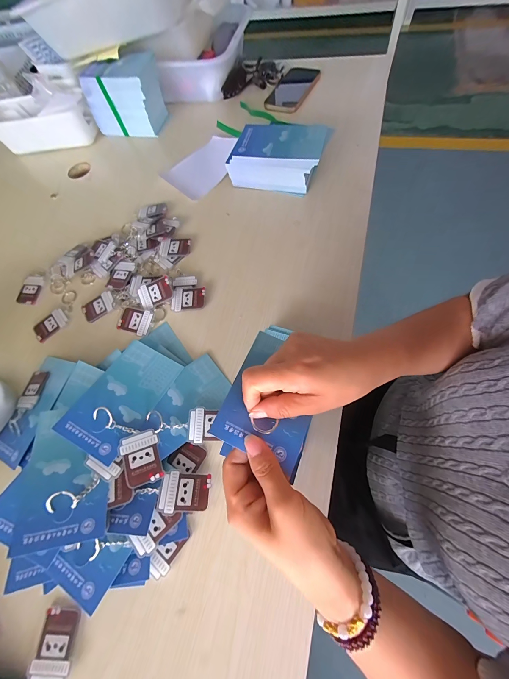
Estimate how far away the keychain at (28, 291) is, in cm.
43.7
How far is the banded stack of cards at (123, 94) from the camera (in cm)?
55.5
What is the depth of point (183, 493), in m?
0.273
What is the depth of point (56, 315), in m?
0.406
